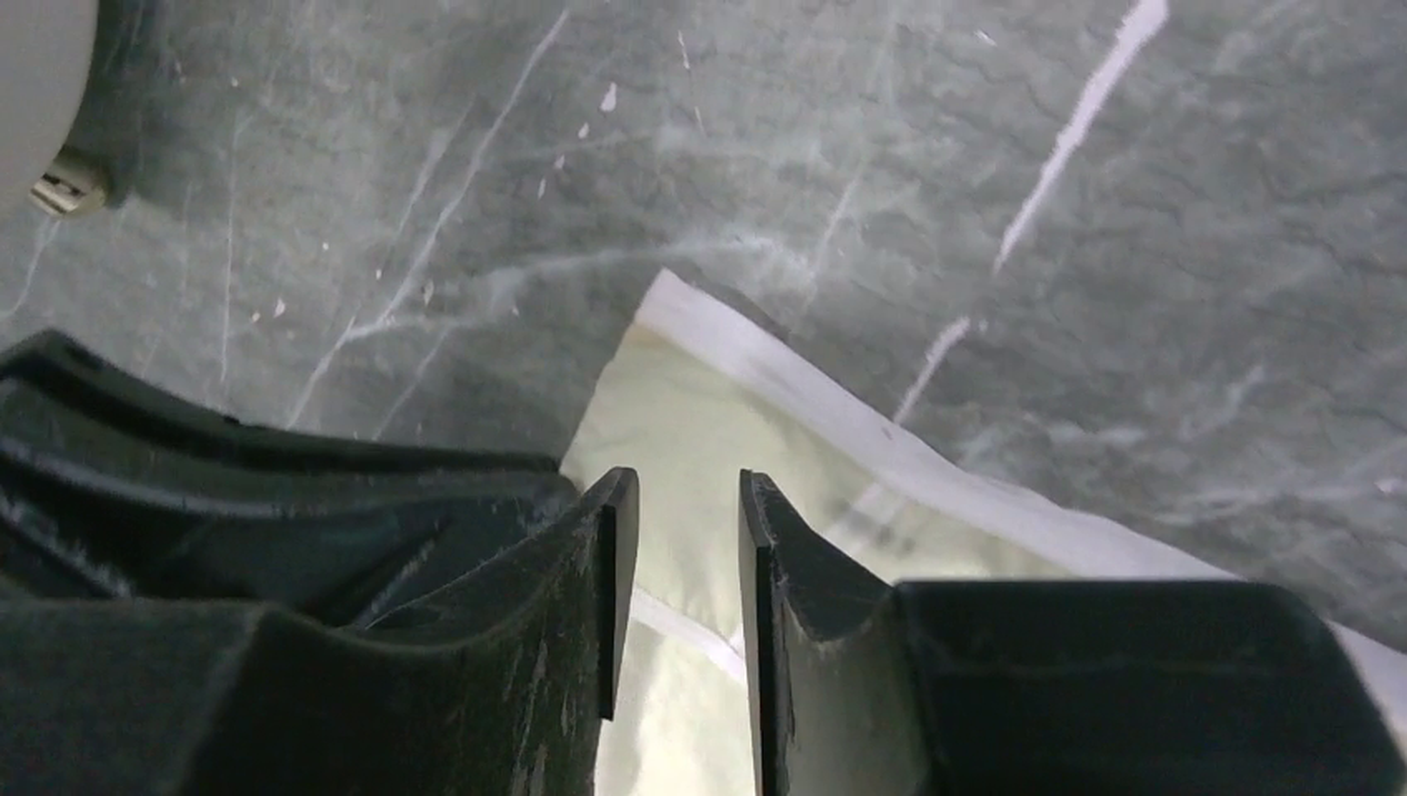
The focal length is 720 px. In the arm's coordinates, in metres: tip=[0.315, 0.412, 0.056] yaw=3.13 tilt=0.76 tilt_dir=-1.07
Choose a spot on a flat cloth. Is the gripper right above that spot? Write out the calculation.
Flat cloth: at (697, 413)
Where the gripper would land: (759, 435)
Offset right in the picture ≈ -0.017 m
Offset up in the picture ≈ 0.005 m
Picture right, in the arm's axes = (cos(yaw), sin(yaw)) = (cos(3.13), sin(3.13)) = (-1.000, 0.012)
Picture up, in the arm's axes = (-sin(yaw), cos(yaw)) = (-0.012, -1.000)
Move = offset right * picture right + offset up * picture up = -0.017 * (-1.000, 0.012) + 0.005 * (-0.012, -1.000) = (0.017, -0.005) m
Goal = tip + move = (0.315, 0.412) + (0.017, -0.005) = (0.332, 0.407) m
Distance to move = sqrt(0.017^2 + (-0.005)^2) = 0.018 m
Lined up (within 0.02 m)? 0.018 < 0.02, so yes
